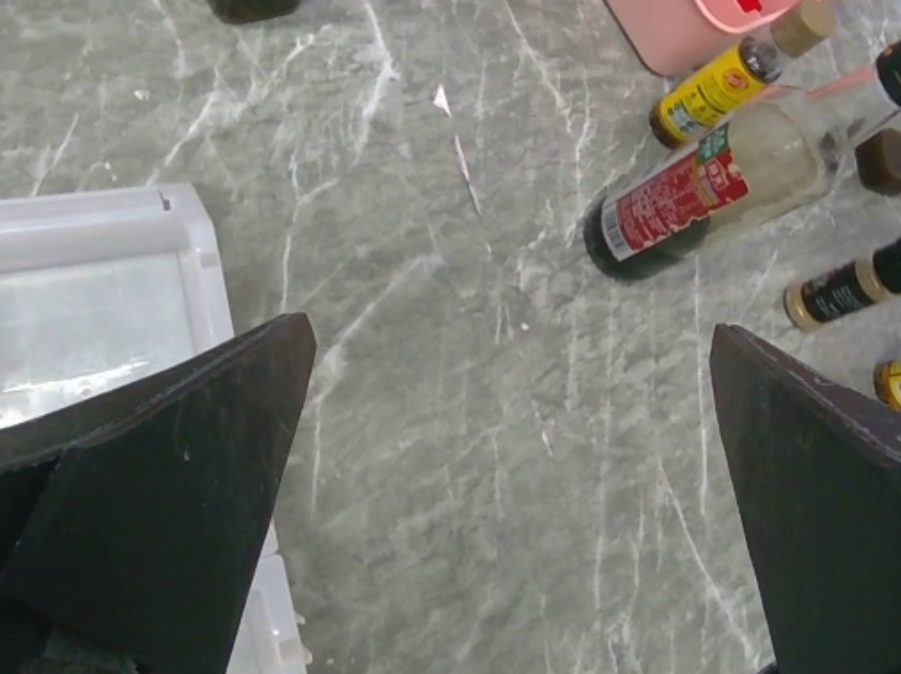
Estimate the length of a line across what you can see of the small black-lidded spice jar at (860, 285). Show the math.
Physical size ~ 3.3 cm
Edges: (852, 262), (868, 305)
Size in the image = sqrt((868 - 852)**2 + (305 - 262)**2) = 46 px
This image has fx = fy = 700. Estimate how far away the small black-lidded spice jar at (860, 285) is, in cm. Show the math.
Distance = focal length * physical size / size in the image = 700 * 3.3 / 46 = 50.2 cm
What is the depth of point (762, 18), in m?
0.522
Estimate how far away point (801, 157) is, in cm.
34.1
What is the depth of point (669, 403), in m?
0.479
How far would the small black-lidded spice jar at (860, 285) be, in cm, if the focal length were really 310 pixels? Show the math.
Distance = focal length * physical size / size in the image = 310 * 3.3 / 46 = 22.2 cm
